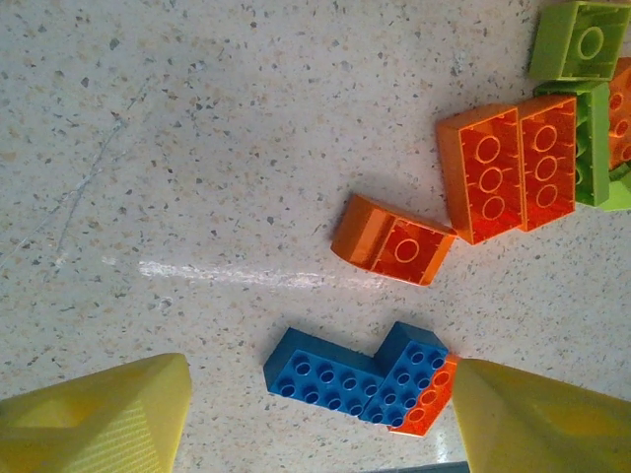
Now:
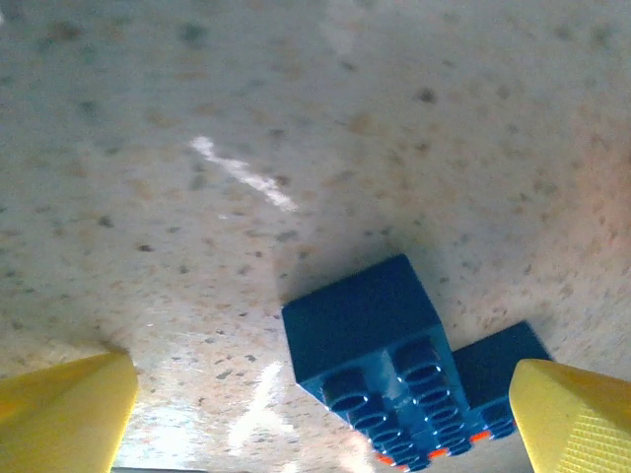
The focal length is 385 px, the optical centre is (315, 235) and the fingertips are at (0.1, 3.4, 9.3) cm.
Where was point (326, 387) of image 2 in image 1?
[278, 387]
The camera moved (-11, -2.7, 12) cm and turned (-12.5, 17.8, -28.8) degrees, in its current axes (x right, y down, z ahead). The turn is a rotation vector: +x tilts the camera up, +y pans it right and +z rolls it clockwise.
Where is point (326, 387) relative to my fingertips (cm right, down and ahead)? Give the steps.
In image 1: (278, 387)
Lens distortion: small
Without the rotation = (278, 387) rotated by (12.5, -17.8, 28.8) degrees = (105, 241)
Parallax in x = 105 - 326 = -221 px
Pixels from centre = 105 - 315 = -210 px
Depth = (focal length * move right - pixels from centre * move ahead) / parallax = (385 * (-11) - (-210) * 12) / (-221) = (-4235 - (-2520)) / (-221) = -1715 / (-221) = 7.8 cm
Right of the camera = (x - centre x) * depth / focal length = (326 - 315) * 7.8 / 385 = 0.2 cm
Down from the camera = (y - centre y) * depth / focal length = (387 - 235) * 7.8 / 385 = 3.1 cm
Offset = (right, down, depth) - fingertips = (0.2, 3.1, 7.8) - (0.1, 3.4, 9.3) = (0.1, -0.3, -1.5) cm
Would the fingertips close on that exact spot? yes
